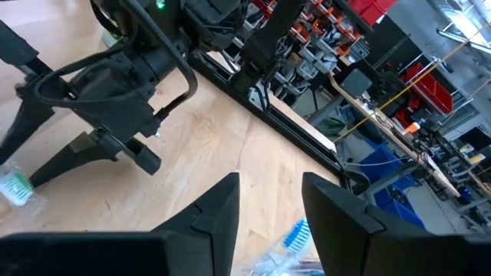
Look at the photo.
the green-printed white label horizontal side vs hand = left
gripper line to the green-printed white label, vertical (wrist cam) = 6.2cm down
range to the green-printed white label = 21.8cm
